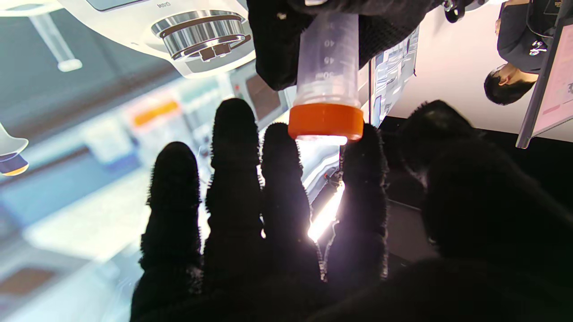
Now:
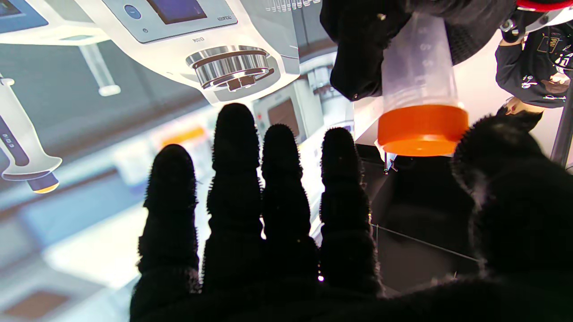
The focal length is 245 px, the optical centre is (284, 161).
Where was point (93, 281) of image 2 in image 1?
[78, 256]
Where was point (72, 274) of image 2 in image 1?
[55, 251]
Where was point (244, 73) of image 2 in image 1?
[218, 41]
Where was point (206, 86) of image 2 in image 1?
[176, 57]
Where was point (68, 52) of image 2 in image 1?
[17, 24]
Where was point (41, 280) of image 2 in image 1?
[25, 258]
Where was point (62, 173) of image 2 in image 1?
[30, 154]
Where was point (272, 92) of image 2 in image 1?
[249, 61]
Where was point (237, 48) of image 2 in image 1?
[208, 13]
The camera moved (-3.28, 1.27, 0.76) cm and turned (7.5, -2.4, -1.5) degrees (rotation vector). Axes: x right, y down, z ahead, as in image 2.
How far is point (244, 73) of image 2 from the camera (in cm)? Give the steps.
Same point in image 1: (218, 41)
Lens distortion: small
Corrected for the turn = (218, 41) rotated by (-7.5, 2.4, 1.5) degrees = (235, 78)
Shift in x = 235 - 244 = -9 px, too small to triangulate
Depth ≈ 77.4 cm
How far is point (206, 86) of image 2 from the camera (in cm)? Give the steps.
Same point in image 1: (176, 57)
Lens distortion: small
Corrected for the turn = (176, 57) rotated by (-7.5, 2.4, 1.5) degrees = (195, 92)
Shift in x = 195 - 206 = -11 px
Pixels from centre = 195 - 284 = -89 px
Depth = (focal length · move right - pixels from centre · move ahead) / shift = (245 · (-3.28) - (-89) · 0.76) / (-11) = (-803.6 - (-67.64)) / (-11) = -735.96 / (-11) = 66.9 cm
